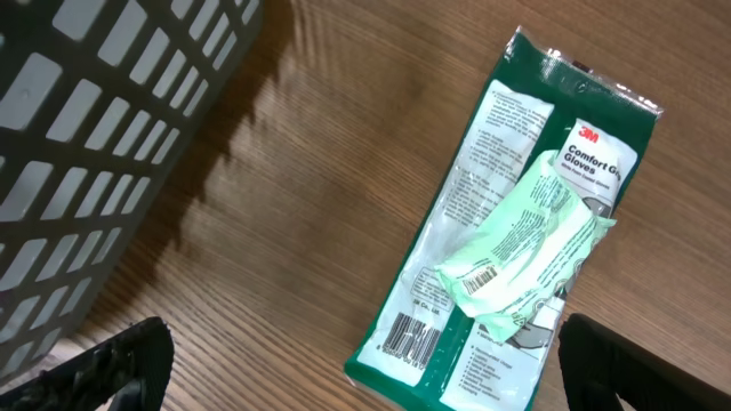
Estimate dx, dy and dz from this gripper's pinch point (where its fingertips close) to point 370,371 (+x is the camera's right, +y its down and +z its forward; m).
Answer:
(0.003, 0.086, 0.173)

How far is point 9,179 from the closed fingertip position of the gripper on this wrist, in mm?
156

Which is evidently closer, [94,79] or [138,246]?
[94,79]

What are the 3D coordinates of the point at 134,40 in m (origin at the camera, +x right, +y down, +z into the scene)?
(-0.105, -0.075, 0.165)

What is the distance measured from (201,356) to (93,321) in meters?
0.086

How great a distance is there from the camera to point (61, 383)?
2.47 inches

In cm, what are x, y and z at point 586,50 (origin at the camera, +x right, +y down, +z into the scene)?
(18.2, -13.0, 30.5)

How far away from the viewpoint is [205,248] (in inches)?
11.18

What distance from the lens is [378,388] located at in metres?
0.266

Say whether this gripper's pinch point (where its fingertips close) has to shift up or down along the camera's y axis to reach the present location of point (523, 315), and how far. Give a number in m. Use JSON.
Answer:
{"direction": "down", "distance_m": 0.041}

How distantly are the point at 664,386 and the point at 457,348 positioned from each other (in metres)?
0.223

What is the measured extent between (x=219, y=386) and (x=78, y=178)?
0.181m

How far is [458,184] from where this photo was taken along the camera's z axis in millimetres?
278

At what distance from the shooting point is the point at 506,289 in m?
0.247

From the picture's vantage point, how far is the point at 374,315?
0.286m

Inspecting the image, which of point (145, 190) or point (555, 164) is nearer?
point (145, 190)

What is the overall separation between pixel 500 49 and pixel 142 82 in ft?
0.854

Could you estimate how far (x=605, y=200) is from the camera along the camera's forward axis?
283 millimetres

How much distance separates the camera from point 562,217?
0.813 ft

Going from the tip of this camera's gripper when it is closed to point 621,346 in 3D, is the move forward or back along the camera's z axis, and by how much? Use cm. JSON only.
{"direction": "back", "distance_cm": 2.2}

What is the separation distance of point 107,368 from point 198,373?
243 millimetres

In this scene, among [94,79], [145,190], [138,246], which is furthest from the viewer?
[138,246]

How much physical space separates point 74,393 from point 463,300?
0.740 feet

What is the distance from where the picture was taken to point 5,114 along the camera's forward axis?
129mm

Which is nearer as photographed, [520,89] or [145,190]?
[145,190]

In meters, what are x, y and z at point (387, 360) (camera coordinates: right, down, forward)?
(0.015, 0.111, 0.268)

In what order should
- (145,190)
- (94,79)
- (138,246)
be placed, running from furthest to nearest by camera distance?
(138,246) > (145,190) > (94,79)
